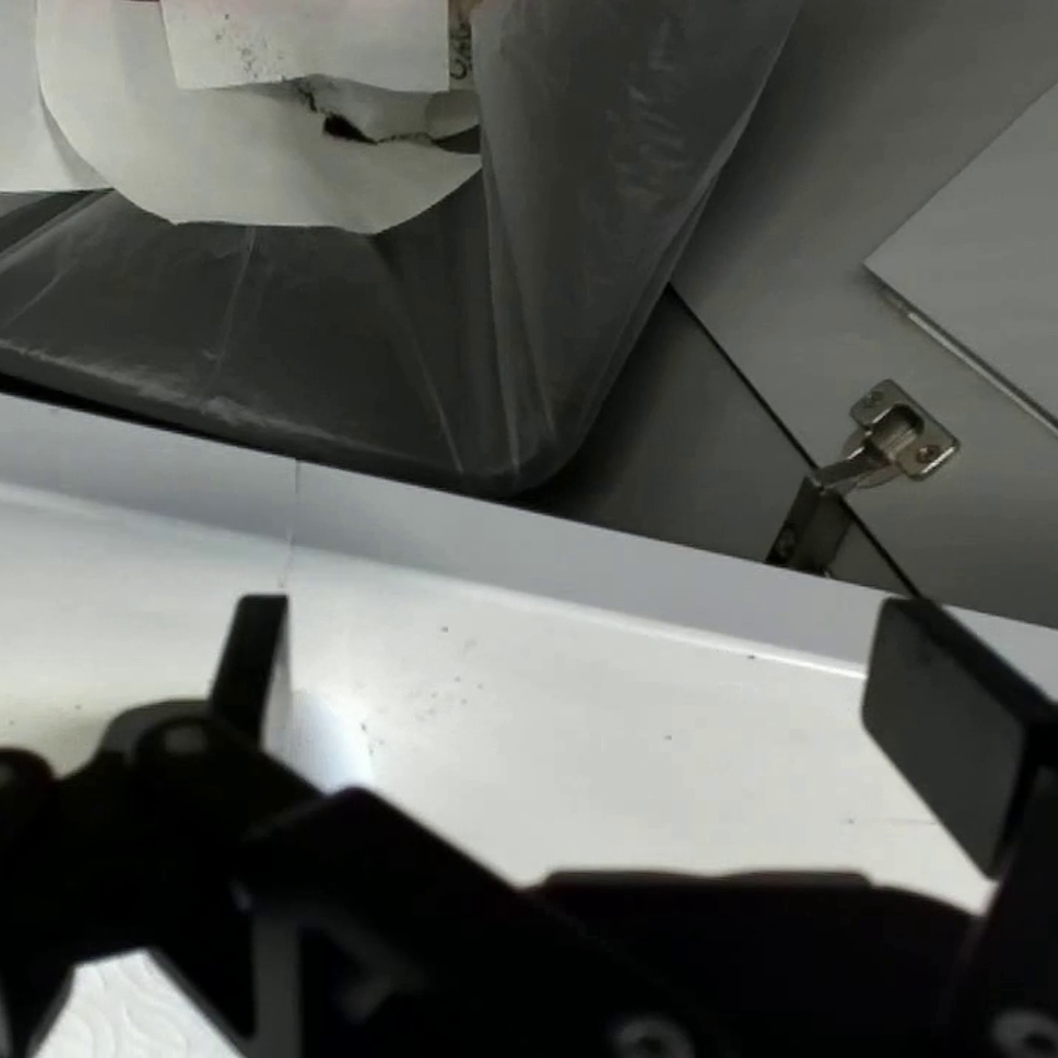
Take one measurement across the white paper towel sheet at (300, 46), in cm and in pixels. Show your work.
Real size ≈ 16.3 cm
Opposite edges: (169, 46), (448, 46)
Size in pixels = 448 - 169 = 279 px
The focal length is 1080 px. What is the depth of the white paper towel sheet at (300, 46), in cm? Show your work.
Depth = focal length · real size / size in pixels = 1080 · 16.3 / 279 = 63.1 cm
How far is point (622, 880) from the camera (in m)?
0.098
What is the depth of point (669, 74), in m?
0.478
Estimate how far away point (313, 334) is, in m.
0.577
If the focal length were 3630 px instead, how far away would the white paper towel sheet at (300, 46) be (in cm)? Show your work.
Depth = focal length · real size / size in pixels = 3630 · 16.3 / 279 = 212.1 cm
